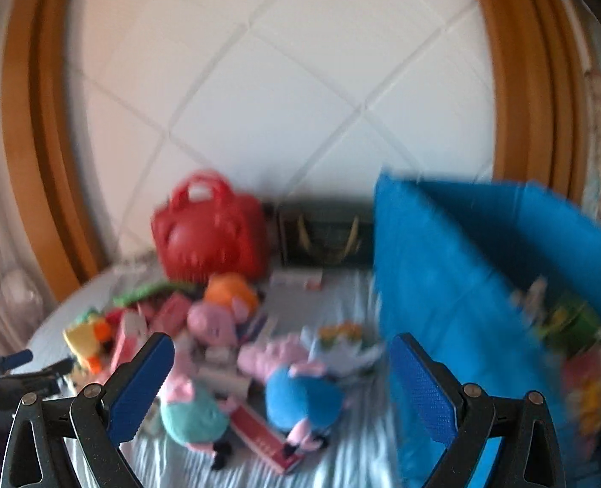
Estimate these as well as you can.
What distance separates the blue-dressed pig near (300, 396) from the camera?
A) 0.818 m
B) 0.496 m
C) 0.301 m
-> C)
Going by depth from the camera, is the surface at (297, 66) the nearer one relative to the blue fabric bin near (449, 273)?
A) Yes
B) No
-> B)
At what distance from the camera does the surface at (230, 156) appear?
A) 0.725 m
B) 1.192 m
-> A)
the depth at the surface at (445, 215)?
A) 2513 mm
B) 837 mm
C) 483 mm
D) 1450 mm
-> C)
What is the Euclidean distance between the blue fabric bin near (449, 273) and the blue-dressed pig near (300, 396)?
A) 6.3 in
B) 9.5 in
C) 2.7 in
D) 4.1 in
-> B)
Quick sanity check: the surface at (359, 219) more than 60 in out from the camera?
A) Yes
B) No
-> B)
